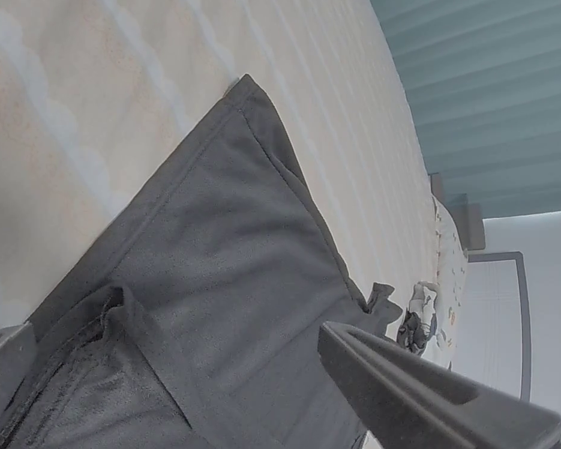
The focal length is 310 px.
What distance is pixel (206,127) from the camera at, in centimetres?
about 20.5 centimetres

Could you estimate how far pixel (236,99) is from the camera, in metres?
about 0.230 metres

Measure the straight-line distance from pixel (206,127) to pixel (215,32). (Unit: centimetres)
about 9.1 centimetres

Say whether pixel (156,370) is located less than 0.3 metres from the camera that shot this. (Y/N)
Y

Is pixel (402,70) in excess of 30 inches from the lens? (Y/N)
Y

